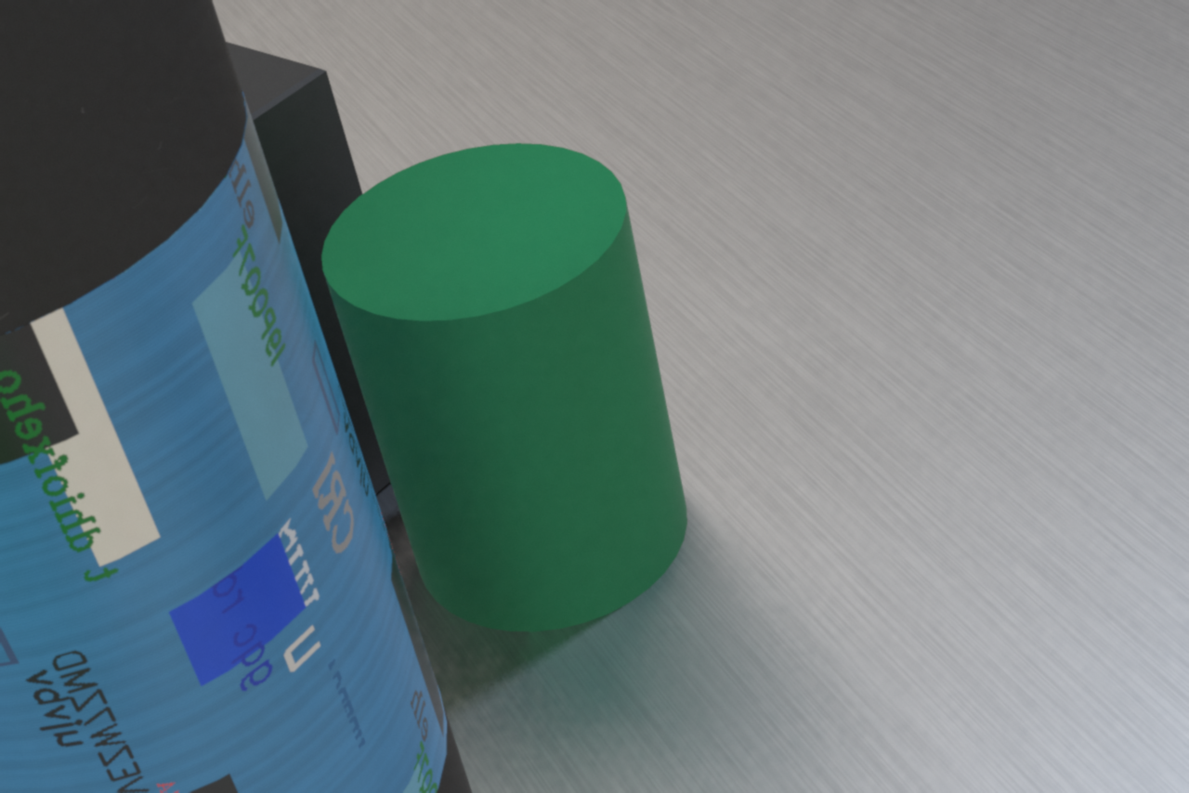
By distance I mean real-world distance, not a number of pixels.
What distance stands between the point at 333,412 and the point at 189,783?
51mm

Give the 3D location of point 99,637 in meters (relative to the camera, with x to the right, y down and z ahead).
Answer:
(-0.060, 0.029, 0.233)

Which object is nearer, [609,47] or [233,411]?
[233,411]

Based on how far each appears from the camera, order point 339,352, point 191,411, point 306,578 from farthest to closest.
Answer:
point 339,352
point 306,578
point 191,411

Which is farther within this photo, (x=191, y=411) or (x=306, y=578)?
(x=306, y=578)

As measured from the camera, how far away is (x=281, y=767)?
0.258 metres

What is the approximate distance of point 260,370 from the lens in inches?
9.26

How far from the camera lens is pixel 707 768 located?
0.339 m

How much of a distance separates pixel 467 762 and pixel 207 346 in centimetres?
14.5

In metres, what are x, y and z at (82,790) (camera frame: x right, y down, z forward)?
(-0.066, 0.050, 0.248)

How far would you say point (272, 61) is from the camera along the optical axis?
371 millimetres

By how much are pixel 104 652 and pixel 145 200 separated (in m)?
0.058

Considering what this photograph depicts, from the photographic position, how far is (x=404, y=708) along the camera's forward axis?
0.280 m

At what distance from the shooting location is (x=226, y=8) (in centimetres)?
61.6

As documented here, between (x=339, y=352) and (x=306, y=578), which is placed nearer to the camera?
(x=306, y=578)

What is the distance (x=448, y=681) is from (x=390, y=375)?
63 mm

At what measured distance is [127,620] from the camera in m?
0.233

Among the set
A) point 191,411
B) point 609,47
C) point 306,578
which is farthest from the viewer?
point 609,47

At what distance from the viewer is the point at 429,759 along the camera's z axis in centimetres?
28.9

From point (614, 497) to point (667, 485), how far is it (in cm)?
1.8

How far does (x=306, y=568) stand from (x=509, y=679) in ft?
0.391

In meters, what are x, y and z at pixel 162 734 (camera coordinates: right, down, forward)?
(-0.055, 0.043, 0.245)

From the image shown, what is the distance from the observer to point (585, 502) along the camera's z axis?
0.356 meters
